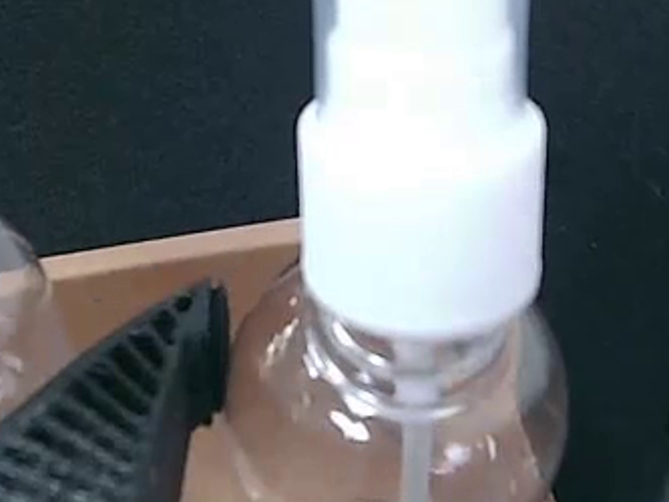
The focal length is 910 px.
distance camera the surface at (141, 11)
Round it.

28 cm.

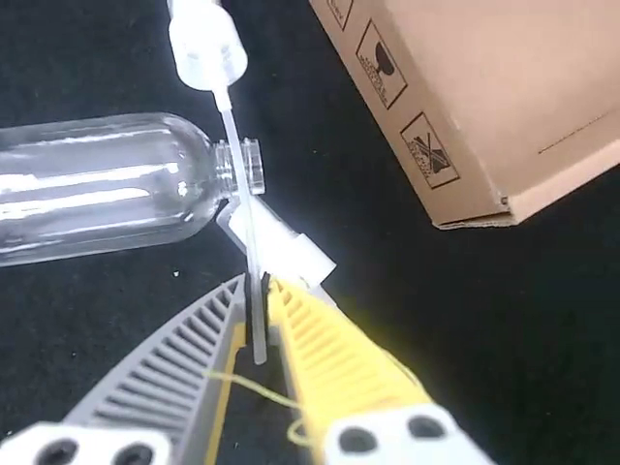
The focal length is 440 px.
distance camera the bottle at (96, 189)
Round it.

13 cm.

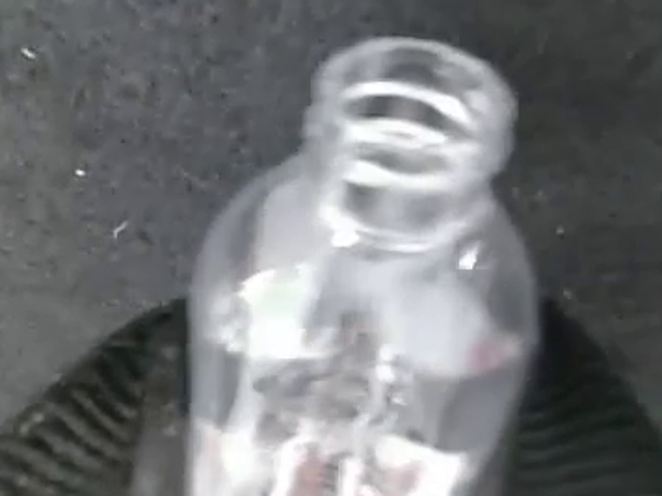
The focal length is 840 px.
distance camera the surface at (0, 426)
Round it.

19 cm.

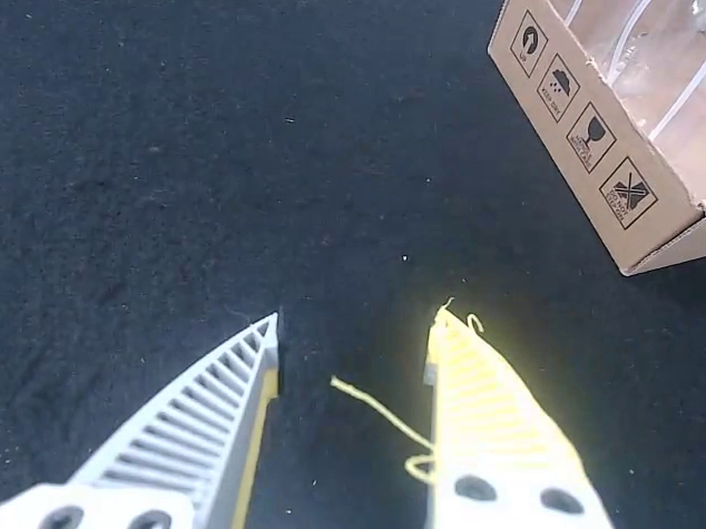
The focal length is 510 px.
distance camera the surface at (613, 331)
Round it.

22 cm.

